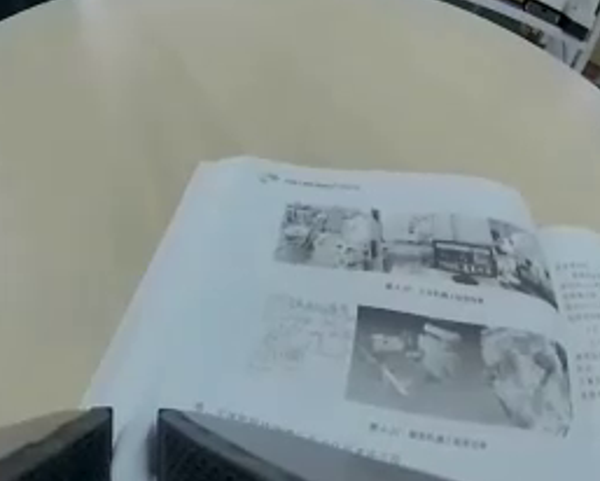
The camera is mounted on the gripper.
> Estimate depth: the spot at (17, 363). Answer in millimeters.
It's roughly 99 mm from the lens.
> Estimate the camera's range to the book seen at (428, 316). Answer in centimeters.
It's 15.2 cm away.
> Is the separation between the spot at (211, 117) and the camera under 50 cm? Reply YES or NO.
YES
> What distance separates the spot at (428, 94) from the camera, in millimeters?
It's 300 mm away.
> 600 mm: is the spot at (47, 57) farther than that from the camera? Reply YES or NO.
NO
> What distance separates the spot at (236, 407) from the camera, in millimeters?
Depth: 114 mm.
